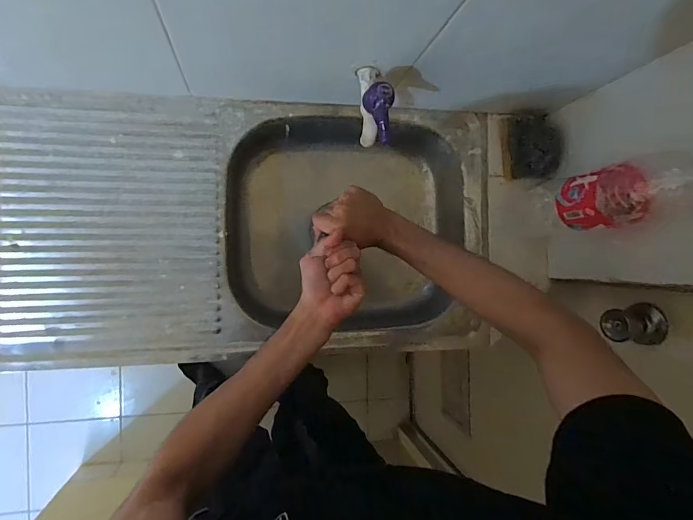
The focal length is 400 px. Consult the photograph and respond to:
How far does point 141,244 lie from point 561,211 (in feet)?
2.027

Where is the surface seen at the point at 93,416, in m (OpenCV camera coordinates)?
(-0.902, 0.556, 1.379)

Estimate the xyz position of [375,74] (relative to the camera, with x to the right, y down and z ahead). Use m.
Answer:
(0.038, -0.248, 0.538)

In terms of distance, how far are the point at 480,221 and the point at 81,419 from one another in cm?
149.1

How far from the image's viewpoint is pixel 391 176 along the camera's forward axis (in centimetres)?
78.4

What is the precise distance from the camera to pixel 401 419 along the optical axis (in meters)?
1.521

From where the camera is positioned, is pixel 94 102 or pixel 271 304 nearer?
pixel 94 102

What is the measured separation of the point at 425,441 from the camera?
1400 millimetres

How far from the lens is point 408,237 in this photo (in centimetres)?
54.7

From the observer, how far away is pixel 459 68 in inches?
23.27

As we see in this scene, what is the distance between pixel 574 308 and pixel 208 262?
64.6 centimetres

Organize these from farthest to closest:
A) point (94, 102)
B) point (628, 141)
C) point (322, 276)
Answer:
point (628, 141), point (94, 102), point (322, 276)

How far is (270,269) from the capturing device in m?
0.751

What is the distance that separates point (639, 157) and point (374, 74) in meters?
0.419

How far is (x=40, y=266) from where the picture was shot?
1.856 feet

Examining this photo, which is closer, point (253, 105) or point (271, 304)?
point (253, 105)

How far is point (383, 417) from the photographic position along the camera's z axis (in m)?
1.528

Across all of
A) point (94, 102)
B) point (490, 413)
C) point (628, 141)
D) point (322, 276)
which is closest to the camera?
point (322, 276)

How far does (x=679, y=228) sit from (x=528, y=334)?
0.815 feet

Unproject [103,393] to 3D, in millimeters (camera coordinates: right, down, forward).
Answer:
(-870, 477, 1383)

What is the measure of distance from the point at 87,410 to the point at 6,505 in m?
0.418

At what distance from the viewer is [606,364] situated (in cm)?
41.0

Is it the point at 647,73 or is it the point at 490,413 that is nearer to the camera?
the point at 647,73
